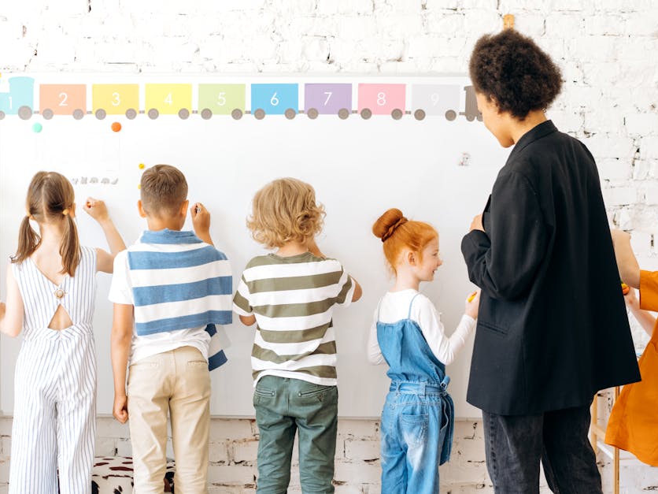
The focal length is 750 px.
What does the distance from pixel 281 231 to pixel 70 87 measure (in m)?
0.95

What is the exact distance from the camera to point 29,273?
2.25m

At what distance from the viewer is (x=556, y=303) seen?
1.55m

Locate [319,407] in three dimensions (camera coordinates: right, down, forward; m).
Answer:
(-0.03, 0.46, 2.16)

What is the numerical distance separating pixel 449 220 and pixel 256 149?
2.27 feet

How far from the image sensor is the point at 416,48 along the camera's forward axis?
8.25 ft

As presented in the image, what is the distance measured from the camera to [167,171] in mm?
2263

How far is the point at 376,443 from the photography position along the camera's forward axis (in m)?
2.58

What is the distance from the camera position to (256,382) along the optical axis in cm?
222

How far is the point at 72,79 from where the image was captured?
100.0 inches

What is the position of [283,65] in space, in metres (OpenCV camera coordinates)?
(-0.15, -0.61, 2.53)

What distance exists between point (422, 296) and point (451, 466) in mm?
724

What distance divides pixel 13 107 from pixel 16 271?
2.09 feet

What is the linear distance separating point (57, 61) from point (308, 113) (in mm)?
878

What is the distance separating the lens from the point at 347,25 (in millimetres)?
2525

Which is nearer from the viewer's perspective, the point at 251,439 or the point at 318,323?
the point at 318,323

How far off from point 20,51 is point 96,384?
116 cm

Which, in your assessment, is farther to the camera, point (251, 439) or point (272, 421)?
point (251, 439)

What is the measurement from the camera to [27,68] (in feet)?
8.46

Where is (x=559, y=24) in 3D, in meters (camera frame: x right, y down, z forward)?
(0.77, -0.75, 2.50)
